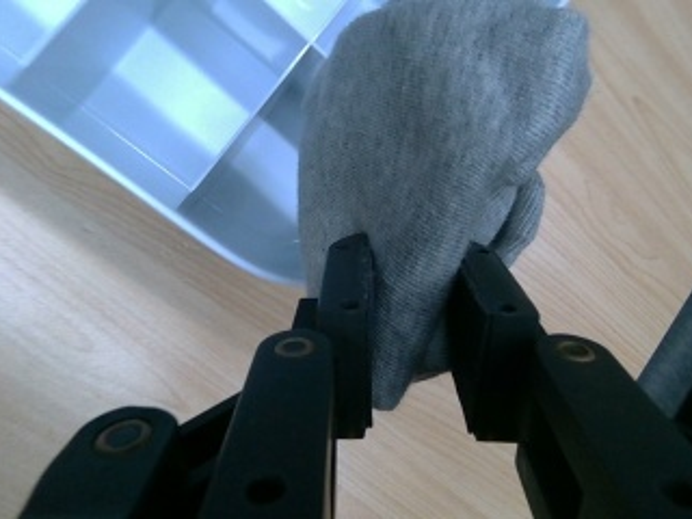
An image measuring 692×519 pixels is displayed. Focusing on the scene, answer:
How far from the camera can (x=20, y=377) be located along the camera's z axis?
8.23 inches

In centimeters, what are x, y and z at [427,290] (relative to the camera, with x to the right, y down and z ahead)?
(1.5, 0.6, 8.6)

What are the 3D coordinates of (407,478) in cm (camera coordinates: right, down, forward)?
(3.5, 12.2, 25.9)

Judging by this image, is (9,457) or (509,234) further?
(9,457)

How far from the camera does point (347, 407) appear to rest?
75 mm

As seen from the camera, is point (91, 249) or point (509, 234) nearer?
point (509, 234)

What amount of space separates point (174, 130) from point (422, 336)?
173 mm

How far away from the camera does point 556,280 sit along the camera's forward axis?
27.5 cm

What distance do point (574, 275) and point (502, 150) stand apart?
0.778ft

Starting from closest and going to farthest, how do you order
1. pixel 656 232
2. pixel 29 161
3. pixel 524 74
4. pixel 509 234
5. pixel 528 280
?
pixel 524 74 → pixel 509 234 → pixel 29 161 → pixel 528 280 → pixel 656 232

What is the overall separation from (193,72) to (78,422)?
0.546ft

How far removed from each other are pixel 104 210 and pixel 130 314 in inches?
1.88

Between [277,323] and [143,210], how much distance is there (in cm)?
8.1

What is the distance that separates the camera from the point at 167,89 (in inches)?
8.43

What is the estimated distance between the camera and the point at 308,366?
6.5 centimetres

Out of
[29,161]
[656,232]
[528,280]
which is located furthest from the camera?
[656,232]

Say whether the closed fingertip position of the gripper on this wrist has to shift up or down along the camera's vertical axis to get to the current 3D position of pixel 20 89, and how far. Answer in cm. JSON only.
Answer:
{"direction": "up", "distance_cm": 6.2}

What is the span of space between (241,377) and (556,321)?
0.185m

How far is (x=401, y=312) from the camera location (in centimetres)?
8.8

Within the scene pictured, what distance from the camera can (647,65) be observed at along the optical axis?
0.281m

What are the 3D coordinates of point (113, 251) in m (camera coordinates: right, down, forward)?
(-0.103, -0.003, 0.214)

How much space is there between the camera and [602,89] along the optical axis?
274 mm

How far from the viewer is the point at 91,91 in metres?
0.205

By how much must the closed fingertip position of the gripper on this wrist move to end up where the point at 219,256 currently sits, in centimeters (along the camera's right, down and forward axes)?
(-7.4, -0.8, 11.4)

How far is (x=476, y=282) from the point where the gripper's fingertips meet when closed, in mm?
32

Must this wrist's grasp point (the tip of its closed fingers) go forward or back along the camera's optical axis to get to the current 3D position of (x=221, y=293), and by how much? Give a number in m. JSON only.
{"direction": "forward", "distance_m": 0.115}

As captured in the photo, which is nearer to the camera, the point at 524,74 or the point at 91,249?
the point at 524,74
